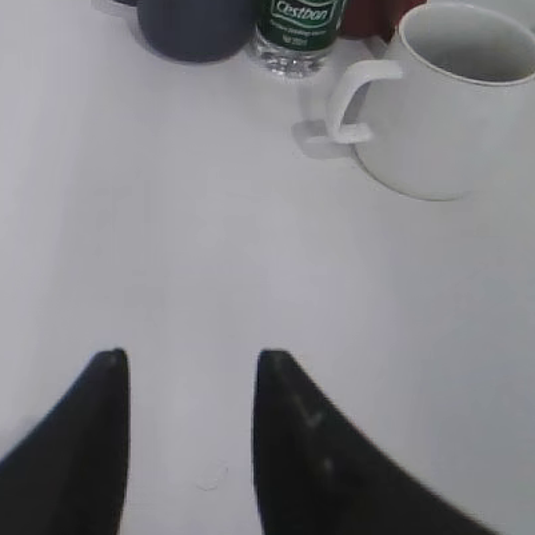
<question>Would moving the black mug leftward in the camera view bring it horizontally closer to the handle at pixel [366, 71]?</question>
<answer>no</answer>
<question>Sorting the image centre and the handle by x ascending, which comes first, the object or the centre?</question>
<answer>the centre</answer>
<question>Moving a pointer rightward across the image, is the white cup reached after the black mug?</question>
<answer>yes</answer>
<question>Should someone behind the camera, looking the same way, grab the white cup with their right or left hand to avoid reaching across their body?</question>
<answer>right</answer>
